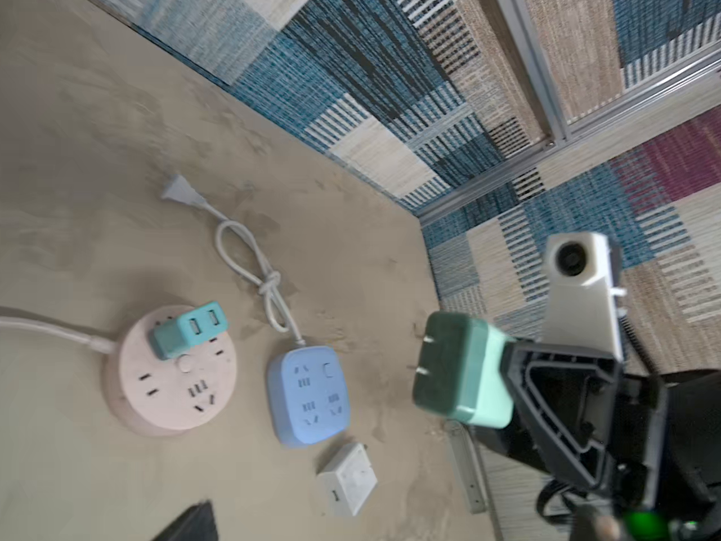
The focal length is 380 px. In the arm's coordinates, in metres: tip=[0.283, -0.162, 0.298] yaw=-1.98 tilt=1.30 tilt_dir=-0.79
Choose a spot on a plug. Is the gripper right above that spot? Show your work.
Plug: pixel (460, 378)
Where the gripper would land: (12, 538)
Error right in the image ≈ 0.051 m
Error up in the image ≈ 0.043 m
Image right, in the arm's axes = (cos(yaw), sin(yaw)) = (cos(-1.98), sin(-1.98)) = (-0.398, -0.917)
Image up, in the arm's axes = (-sin(yaw), cos(yaw)) = (0.917, -0.398)
Move = error right × image right + error up × image up = 0.051 × (-0.398, -0.917) + 0.043 × (0.917, -0.398) = (0.019, -0.064) m
Target = tip + move = (0.283, -0.162) + (0.019, -0.064) = (0.302, -0.226) m
Distance to move = √(0.019² + (-0.064)²) = 0.067 m
Lined up (within 0.02 m)? 0.067 ≥ 0.02, so no
